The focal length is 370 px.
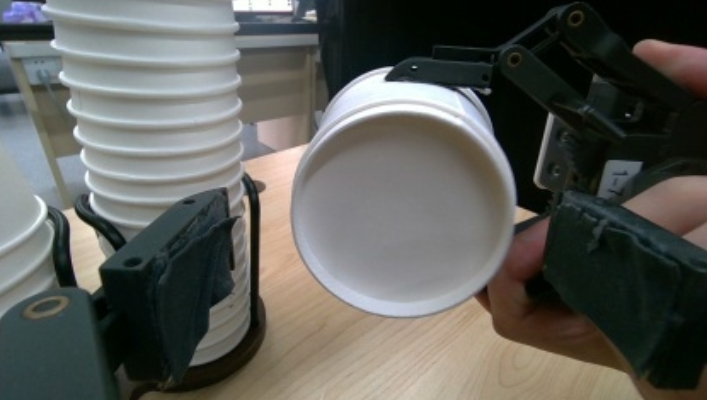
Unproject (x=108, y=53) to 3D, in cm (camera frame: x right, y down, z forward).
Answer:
(-10.7, -6.4, 15.9)

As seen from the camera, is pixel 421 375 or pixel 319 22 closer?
pixel 421 375

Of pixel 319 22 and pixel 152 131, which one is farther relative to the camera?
pixel 319 22

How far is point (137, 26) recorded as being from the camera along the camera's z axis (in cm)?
15.4

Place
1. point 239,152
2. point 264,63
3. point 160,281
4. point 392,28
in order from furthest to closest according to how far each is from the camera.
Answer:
point 264,63, point 392,28, point 239,152, point 160,281

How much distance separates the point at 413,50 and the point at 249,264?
1260 mm

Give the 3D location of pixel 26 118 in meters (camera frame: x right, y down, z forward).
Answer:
(-2.372, -0.593, 2.640)

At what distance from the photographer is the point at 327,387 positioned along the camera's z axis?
0.26m

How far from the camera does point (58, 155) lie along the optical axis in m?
1.32

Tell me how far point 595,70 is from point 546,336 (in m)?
0.10

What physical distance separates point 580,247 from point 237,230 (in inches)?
7.95

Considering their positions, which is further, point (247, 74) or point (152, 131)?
point (247, 74)

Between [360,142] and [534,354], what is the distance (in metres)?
0.27

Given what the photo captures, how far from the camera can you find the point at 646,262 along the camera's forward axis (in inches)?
2.48

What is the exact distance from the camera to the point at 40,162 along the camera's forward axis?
2020mm

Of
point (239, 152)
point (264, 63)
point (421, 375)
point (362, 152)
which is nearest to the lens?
point (362, 152)

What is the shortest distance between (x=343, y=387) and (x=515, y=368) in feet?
0.43

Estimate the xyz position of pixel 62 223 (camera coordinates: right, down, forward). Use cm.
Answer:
(-15.1, 1.2, 18.9)

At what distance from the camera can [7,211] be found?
0.16 meters

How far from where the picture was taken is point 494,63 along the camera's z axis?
0.453 feet

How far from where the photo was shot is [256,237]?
9.95 inches

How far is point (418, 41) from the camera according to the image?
1316 mm
